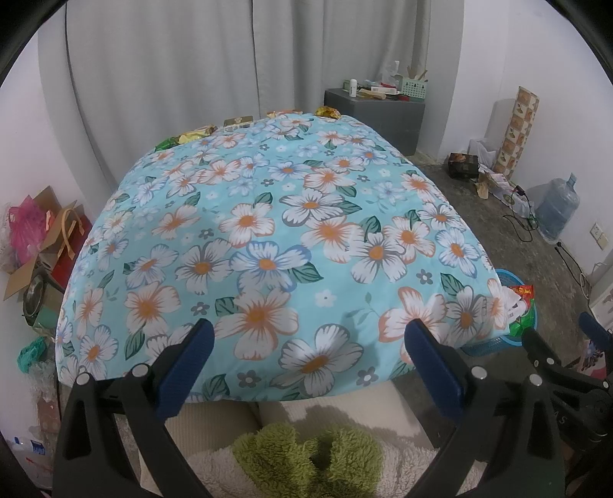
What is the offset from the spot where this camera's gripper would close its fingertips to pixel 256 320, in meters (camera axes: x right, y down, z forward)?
(-0.040, 0.016, 0.054)

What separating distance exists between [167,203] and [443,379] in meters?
0.37

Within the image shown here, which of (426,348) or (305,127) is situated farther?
(305,127)

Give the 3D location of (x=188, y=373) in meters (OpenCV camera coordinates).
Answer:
(-0.047, 0.046, 0.077)

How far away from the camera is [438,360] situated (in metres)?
0.07

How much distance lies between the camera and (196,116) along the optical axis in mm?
912

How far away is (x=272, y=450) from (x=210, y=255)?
0.19m

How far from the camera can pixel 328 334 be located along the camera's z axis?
0.573 ft

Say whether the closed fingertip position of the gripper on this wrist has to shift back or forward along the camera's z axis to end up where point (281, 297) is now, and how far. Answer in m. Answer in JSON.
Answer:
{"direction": "forward", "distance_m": 0.069}

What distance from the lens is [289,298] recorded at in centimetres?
19.9

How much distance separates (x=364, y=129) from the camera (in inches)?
17.90

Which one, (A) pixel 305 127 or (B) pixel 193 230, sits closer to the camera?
(B) pixel 193 230

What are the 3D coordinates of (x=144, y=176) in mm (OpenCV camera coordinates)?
(-315, -158, 358)

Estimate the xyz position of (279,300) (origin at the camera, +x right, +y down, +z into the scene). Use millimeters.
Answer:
(-23, 36, 198)

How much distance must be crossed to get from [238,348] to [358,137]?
1.407 ft

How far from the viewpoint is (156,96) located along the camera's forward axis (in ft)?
2.47

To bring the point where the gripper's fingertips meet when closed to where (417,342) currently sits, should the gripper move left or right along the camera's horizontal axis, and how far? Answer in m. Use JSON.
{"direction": "right", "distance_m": 0.050}

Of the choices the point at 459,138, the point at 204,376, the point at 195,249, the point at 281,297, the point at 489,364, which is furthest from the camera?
the point at 459,138

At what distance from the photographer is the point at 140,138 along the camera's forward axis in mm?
865

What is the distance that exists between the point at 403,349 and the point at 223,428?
0.19m

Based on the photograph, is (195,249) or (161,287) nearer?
(161,287)

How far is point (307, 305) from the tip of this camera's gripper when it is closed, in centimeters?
6.3

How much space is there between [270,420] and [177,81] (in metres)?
1.26

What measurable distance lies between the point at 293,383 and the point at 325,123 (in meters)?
0.50

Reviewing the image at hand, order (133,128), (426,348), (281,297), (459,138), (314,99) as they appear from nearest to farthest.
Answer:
(426,348) < (281,297) < (133,128) < (314,99) < (459,138)

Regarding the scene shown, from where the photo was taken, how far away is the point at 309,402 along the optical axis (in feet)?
0.62

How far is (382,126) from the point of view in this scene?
1.11 meters
